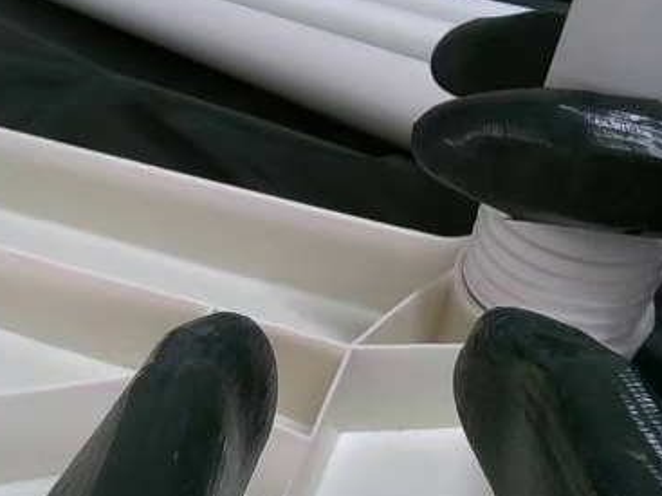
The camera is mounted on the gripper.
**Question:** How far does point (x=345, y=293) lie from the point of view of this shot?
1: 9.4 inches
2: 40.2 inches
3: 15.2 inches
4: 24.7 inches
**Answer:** 1

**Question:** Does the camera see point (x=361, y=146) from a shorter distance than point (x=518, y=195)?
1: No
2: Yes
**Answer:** 1

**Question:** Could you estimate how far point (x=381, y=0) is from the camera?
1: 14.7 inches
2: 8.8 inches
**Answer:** 1

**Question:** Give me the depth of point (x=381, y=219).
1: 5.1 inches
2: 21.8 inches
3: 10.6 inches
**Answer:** 3

